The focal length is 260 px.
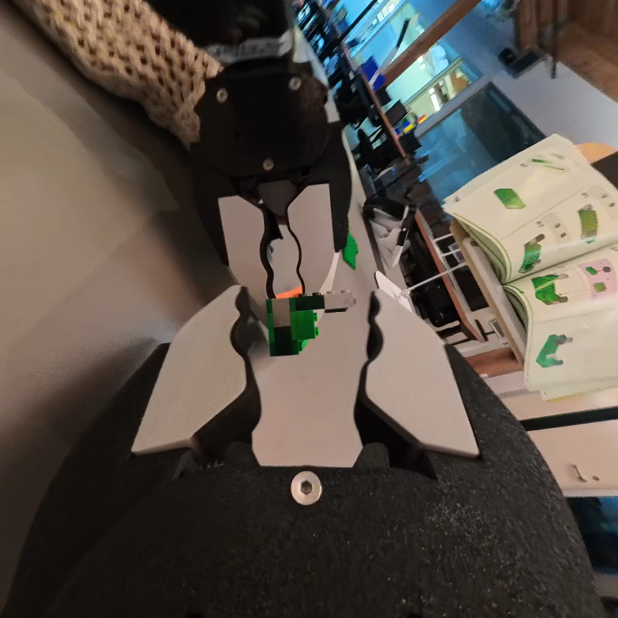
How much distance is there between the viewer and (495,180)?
0.406 meters

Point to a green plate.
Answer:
(351, 250)

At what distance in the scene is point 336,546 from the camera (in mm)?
42

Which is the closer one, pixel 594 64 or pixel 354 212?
pixel 354 212

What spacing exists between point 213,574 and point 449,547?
1.48 inches

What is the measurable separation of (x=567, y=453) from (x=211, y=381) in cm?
396.4

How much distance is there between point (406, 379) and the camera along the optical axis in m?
0.077

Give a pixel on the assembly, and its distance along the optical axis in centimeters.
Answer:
(291, 324), 14.2 centimeters

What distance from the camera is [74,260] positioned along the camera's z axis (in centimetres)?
12.6

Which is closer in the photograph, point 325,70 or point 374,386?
point 374,386

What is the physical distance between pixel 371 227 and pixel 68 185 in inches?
23.52

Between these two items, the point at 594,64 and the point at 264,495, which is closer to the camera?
the point at 264,495

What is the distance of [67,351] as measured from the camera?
0.111 meters

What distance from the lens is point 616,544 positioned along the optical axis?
2382 millimetres

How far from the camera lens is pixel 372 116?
289.4cm

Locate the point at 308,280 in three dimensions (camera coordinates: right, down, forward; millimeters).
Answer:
(0, -18, 162)

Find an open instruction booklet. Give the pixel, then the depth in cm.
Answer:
[551, 267], 38.4 cm

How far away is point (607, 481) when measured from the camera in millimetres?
2429

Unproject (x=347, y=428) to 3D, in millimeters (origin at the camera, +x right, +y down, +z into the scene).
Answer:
(36, 111, 240)

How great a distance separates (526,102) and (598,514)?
531.1 centimetres
